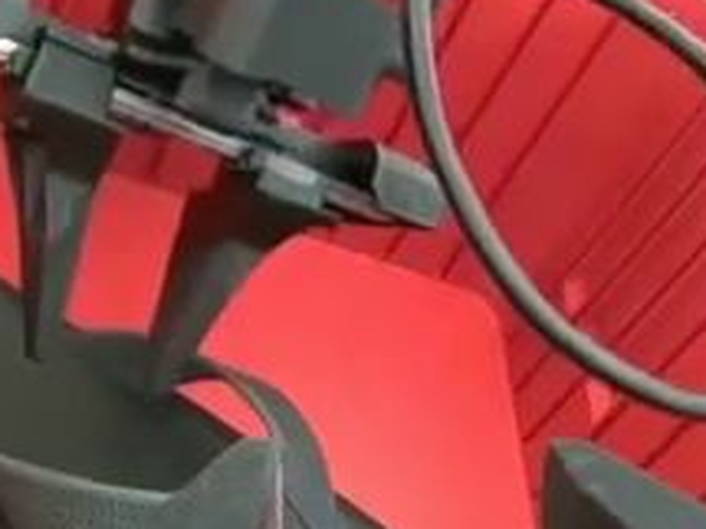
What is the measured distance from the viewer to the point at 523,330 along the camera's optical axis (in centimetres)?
53.1

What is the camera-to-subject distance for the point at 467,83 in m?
0.46

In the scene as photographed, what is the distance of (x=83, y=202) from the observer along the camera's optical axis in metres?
0.31

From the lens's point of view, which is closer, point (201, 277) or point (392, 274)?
point (201, 277)

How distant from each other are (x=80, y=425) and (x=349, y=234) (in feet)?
0.65

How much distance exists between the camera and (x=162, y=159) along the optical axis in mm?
491

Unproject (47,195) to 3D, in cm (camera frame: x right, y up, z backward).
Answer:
(-9.0, 2.0, -30.9)

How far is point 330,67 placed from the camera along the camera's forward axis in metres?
0.28

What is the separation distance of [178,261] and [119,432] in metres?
0.08

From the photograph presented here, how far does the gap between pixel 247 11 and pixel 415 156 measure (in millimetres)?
213

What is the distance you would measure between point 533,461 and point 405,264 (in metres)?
0.13

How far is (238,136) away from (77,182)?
52 millimetres

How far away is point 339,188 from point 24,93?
0.10m

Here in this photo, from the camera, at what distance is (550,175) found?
1.569 ft

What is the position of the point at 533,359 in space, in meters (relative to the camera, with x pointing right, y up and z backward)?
(0.085, -0.046, -0.510)

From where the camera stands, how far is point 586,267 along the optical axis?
48.7 centimetres

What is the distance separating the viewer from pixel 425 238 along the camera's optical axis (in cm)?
53.9

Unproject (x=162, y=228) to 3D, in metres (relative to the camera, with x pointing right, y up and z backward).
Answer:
(-0.088, 0.016, -0.489)

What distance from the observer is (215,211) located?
1.121ft
